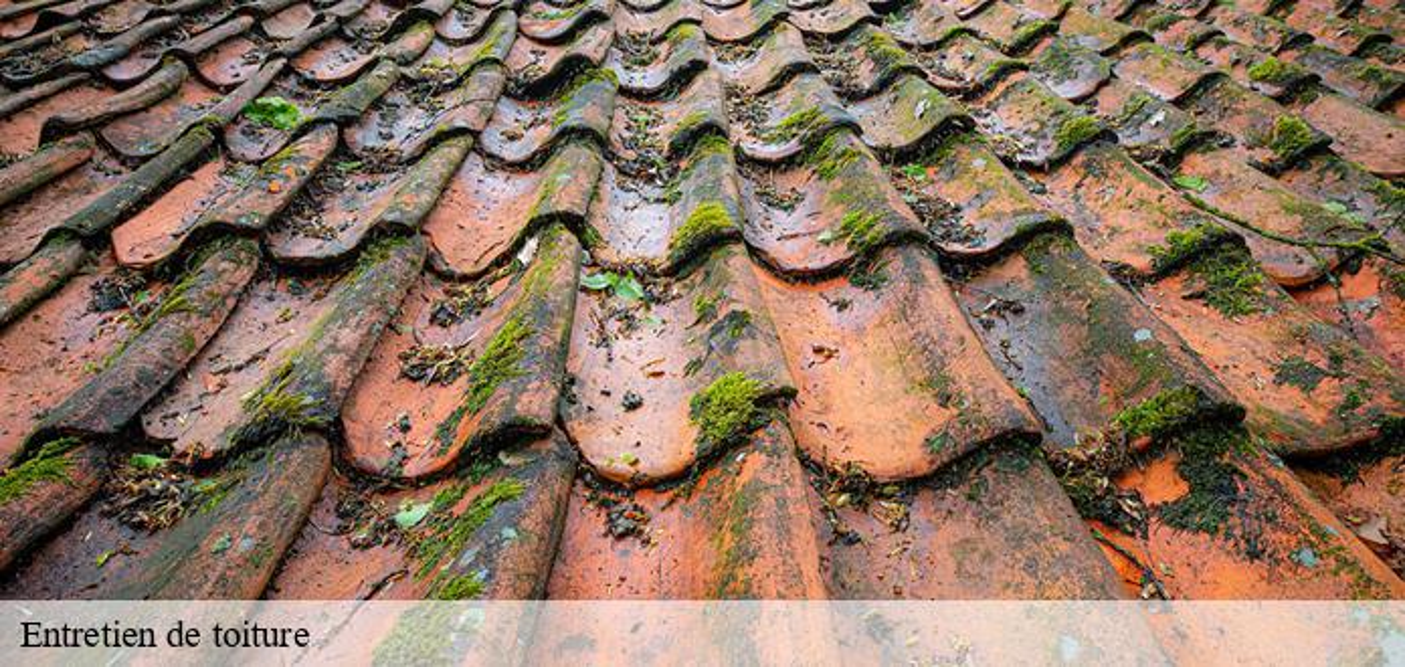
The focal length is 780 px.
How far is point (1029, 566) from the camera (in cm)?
61.3
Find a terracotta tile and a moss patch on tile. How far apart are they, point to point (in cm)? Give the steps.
Terracotta tile: pixel (971, 538), depth ≈ 64.5 cm
Moss patch on tile: pixel (726, 411), depth ≈ 72.3 cm
Gap across the image ≈ 22.2 cm
Depth gap = 72.3 - 64.5 = 7.8 cm
Total distance = sqrt(gap across the image^2 + depth gap^2) = sqrt(22.2^2 + 7.8^2) = 23.5 cm
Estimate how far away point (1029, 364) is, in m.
0.842
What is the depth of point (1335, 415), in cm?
76.8
